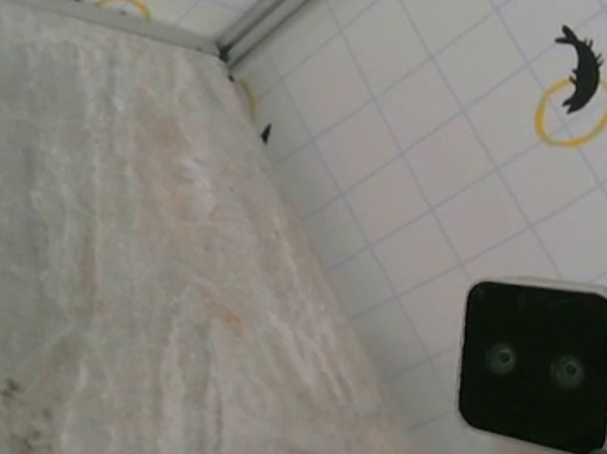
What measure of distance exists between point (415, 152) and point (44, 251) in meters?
0.425

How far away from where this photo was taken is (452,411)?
739 millimetres

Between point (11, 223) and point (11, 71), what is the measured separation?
140 millimetres

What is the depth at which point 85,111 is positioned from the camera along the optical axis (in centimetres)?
57.3

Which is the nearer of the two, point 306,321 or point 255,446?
point 255,446

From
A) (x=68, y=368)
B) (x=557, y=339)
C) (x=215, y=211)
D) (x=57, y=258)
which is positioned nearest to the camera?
(x=557, y=339)

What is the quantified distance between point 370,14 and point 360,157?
16.1 cm

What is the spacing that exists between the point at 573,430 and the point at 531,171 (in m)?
0.563

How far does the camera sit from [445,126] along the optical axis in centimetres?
73.3

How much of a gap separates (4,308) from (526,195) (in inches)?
19.64

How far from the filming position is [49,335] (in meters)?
0.436

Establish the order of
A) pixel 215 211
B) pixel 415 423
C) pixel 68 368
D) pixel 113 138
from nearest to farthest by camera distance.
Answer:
pixel 68 368
pixel 113 138
pixel 215 211
pixel 415 423

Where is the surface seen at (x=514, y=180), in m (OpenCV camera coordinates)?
(0.221, -0.048, 0.696)

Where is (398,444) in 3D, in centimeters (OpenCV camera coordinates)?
(9.6, 21.9, 66.8)

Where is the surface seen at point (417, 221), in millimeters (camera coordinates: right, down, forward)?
(129, -5, 755)

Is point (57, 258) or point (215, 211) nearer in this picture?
point (57, 258)

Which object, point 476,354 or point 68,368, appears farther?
point 68,368

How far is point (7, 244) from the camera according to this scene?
449 millimetres

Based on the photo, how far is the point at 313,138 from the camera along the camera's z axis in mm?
822

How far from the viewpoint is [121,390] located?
454 millimetres

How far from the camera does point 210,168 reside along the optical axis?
0.666 m

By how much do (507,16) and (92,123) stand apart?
0.421 metres

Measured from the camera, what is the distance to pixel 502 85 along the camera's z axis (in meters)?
0.699
